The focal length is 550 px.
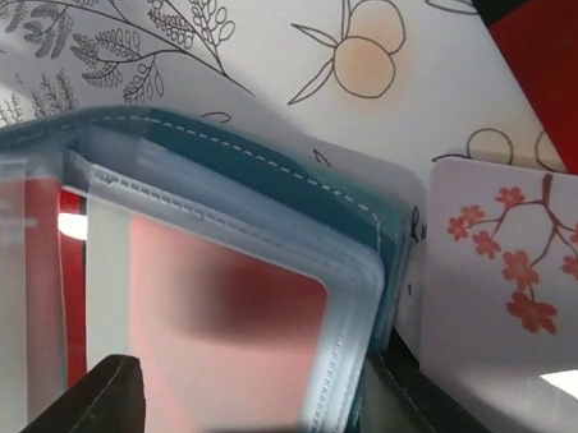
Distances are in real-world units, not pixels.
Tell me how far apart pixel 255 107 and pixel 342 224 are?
28 millimetres

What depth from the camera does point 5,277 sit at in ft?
0.319

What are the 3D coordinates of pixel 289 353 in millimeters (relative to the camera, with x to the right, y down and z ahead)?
(0, 23, 96)

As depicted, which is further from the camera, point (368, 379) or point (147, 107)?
point (147, 107)

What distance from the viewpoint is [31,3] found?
0.468ft

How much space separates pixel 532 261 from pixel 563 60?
2.6 centimetres

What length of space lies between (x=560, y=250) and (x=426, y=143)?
0.022 meters

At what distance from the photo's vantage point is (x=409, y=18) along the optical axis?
76mm

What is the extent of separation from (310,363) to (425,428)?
0.029 meters

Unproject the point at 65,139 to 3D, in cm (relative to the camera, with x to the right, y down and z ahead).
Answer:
(-4.2, -1.4, 10.0)

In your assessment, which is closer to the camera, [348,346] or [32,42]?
[348,346]

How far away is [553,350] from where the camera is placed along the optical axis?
7.8 centimetres

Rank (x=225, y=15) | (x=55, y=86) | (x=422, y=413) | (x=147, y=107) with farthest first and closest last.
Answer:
(x=55, y=86) → (x=147, y=107) → (x=225, y=15) → (x=422, y=413)

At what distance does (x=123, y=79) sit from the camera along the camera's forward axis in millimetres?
125

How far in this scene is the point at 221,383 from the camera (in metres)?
0.106

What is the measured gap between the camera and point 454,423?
6.9 cm

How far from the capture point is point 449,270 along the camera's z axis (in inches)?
3.31

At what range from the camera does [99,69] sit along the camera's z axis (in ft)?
0.427

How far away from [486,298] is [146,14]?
85 millimetres

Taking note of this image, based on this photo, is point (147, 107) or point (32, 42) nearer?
point (147, 107)

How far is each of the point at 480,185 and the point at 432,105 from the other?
13 millimetres

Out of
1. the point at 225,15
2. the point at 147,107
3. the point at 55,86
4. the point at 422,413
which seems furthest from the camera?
the point at 55,86

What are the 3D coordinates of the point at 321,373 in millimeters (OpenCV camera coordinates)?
(5, 26, 95)
